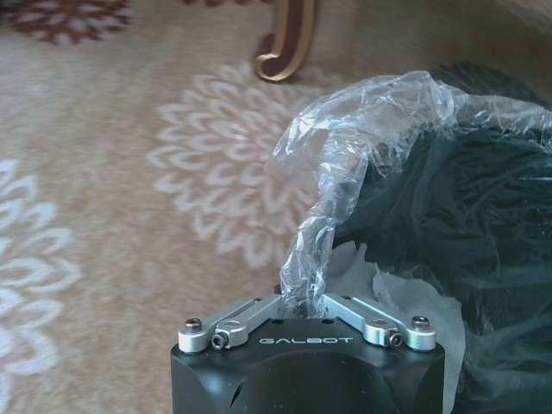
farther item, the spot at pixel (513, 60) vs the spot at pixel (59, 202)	spot at pixel (513, 60)
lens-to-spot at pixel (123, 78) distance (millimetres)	593
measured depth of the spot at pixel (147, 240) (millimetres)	470
